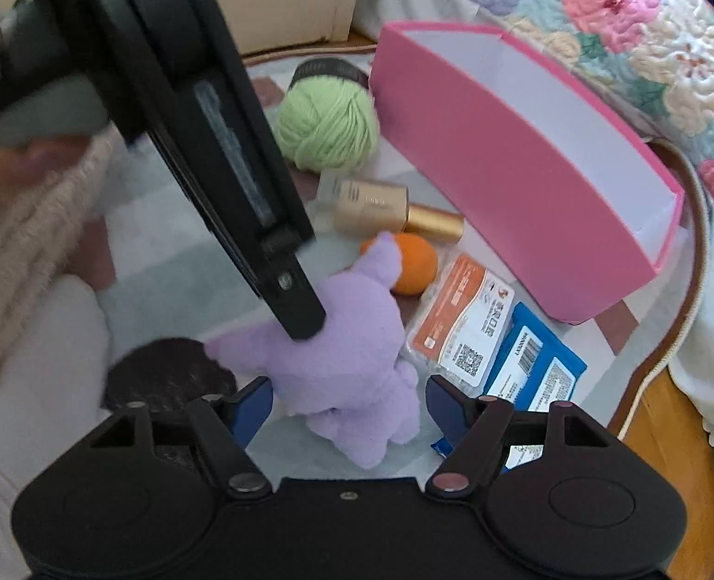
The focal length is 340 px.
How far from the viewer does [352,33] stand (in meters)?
0.436

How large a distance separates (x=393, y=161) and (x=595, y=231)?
0.607ft

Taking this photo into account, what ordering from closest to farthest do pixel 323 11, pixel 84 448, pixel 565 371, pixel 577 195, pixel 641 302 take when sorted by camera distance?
1. pixel 84 448
2. pixel 577 195
3. pixel 565 371
4. pixel 641 302
5. pixel 323 11

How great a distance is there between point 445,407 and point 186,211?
234 millimetres

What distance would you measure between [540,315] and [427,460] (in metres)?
0.149

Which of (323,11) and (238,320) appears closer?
(238,320)

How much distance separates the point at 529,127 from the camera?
183 millimetres

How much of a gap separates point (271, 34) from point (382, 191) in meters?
0.314

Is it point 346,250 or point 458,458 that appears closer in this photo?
point 458,458

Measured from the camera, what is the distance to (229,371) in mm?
195

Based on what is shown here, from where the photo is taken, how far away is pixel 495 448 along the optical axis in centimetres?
6.8

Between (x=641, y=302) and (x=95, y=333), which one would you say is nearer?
(x=95, y=333)

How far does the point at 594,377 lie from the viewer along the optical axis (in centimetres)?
24.3

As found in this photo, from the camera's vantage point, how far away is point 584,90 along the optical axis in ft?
0.888

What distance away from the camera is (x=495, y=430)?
0.246 feet

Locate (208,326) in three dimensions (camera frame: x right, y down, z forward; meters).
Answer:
(-0.095, 0.023, 0.208)

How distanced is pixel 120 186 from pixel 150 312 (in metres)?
0.134

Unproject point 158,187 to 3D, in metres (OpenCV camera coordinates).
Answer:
(-0.166, -0.088, 0.249)

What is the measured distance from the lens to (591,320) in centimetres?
26.7

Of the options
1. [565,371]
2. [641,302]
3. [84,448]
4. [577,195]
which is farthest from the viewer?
[641,302]

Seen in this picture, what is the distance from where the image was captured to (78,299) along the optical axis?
7.26 inches

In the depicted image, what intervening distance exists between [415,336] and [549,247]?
12.0 centimetres

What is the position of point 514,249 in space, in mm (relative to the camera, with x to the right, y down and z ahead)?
(122, -32, 247)
